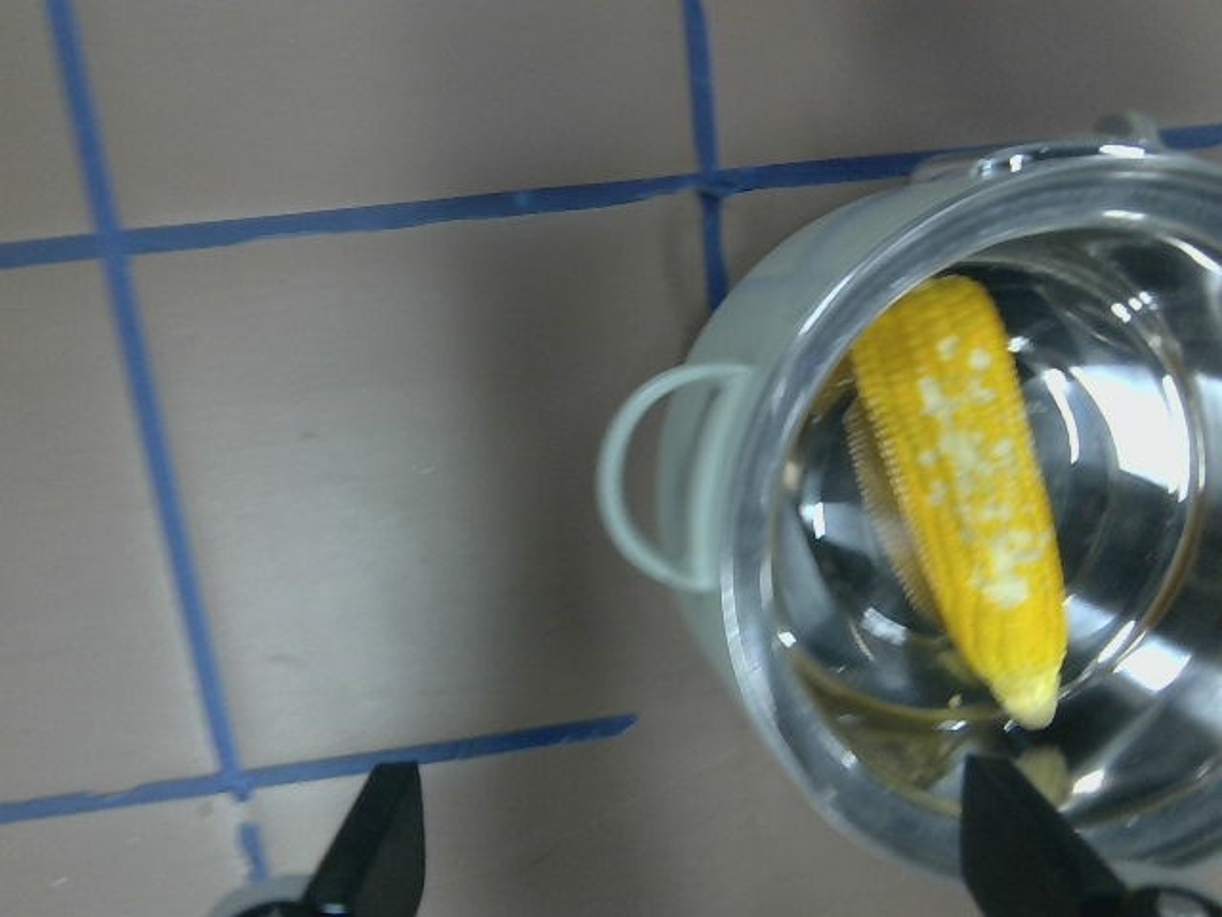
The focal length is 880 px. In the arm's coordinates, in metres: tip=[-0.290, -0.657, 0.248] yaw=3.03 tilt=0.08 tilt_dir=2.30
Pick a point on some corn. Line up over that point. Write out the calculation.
Corn: at (936, 377)
Going straight down, the gripper lands at: (610, 499)
Gap right in the image: about 0.120 m
Gap up in the image: about 0.060 m
Image right, in the arm's axes = (cos(yaw), sin(yaw)) = (cos(3.03), sin(3.03)) = (-0.994, 0.111)
Image up, in the arm's axes = (-sin(yaw), cos(yaw)) = (-0.111, -0.994)
Move = gap right * image right + gap up * image up = 0.120 * (-0.994, 0.111) + 0.060 * (-0.111, -0.994) = (-0.126, -0.046) m
New position = tip + move = (-0.290, -0.657) + (-0.126, -0.046) = (-0.416, -0.703) m
Length of the move = sqrt((-0.126)^2 + (-0.046)^2) = 0.134 m
Lined up before the move (within 0.02 m)? 0.134 >= 0.02, so no
